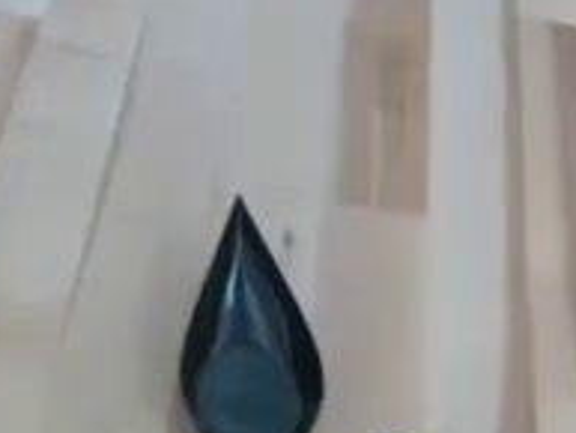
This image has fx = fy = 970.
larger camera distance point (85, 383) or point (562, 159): point (562, 159)
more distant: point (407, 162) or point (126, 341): point (407, 162)
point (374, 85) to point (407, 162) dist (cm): 4.5
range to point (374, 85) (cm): 44.9
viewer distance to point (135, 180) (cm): 39.2
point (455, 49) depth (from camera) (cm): 47.2
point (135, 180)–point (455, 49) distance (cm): 17.4
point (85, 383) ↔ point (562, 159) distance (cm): 23.6
